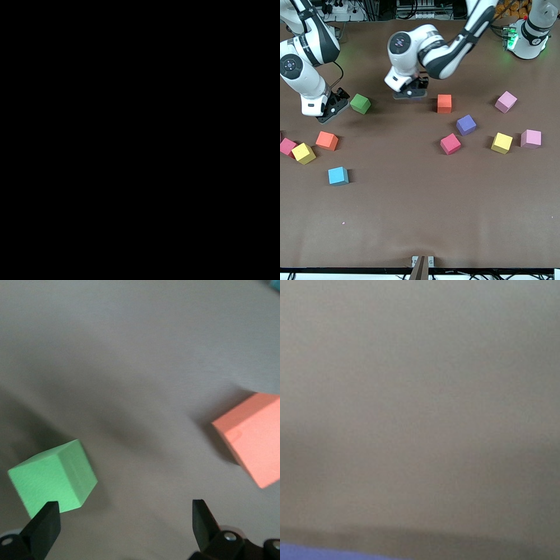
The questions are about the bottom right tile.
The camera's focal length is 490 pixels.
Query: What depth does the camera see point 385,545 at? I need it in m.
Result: I'd estimate 0.234 m.
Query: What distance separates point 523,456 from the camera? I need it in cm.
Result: It's about 23.3 cm away.
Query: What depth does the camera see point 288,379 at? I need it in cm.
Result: It's about 22.0 cm away.
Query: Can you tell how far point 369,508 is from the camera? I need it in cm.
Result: The camera is 23.1 cm from point 369,508.
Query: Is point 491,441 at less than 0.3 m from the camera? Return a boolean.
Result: True
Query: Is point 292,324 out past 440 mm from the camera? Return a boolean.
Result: False
